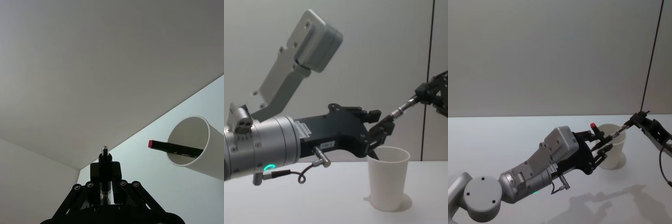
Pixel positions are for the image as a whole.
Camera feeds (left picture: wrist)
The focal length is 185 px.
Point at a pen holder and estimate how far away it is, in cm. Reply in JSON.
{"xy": [205, 150], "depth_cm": 25.7}
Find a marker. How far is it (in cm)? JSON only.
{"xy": [175, 149], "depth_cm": 31.5}
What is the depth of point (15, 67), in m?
0.534
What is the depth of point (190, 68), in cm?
44.2
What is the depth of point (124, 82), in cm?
51.0
